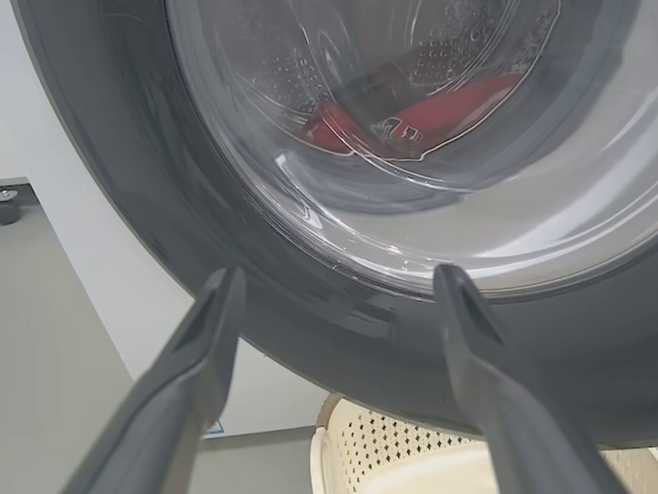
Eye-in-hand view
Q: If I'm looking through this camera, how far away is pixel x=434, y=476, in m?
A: 0.514 meters, roughly.
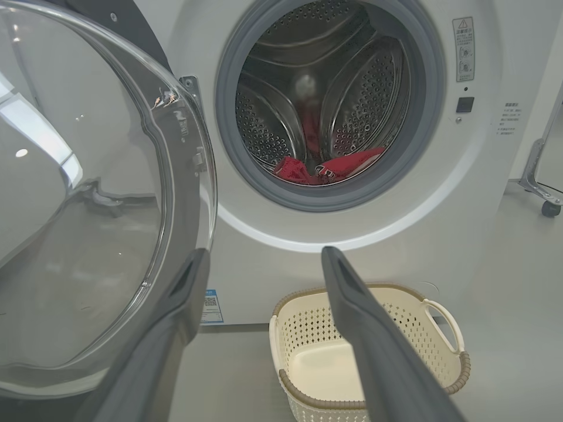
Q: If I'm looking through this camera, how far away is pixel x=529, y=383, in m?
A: 0.514 meters, roughly.
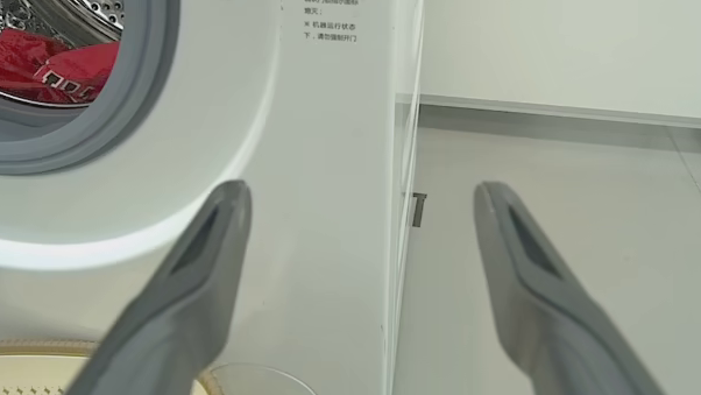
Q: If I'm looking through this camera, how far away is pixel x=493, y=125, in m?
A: 1.009 meters, roughly.
